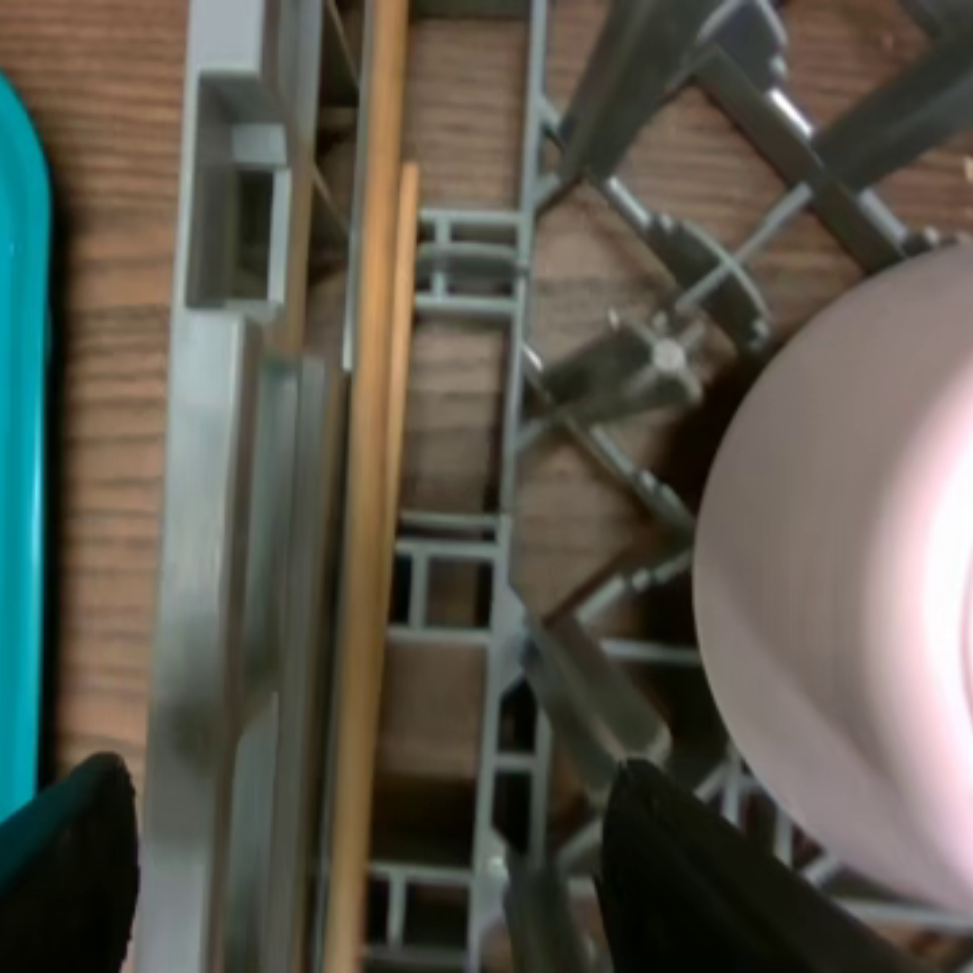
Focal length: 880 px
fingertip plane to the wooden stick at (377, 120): 4.6 inches.
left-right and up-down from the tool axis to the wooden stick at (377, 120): 0.1 inches right, 2.5 inches up.
